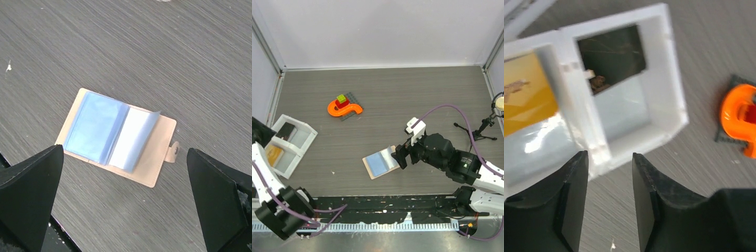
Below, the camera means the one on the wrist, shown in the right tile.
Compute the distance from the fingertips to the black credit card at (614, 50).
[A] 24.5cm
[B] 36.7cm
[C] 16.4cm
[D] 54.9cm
C
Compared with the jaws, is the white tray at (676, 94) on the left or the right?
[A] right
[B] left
A
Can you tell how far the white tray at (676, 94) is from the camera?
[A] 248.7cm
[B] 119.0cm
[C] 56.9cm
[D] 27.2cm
D
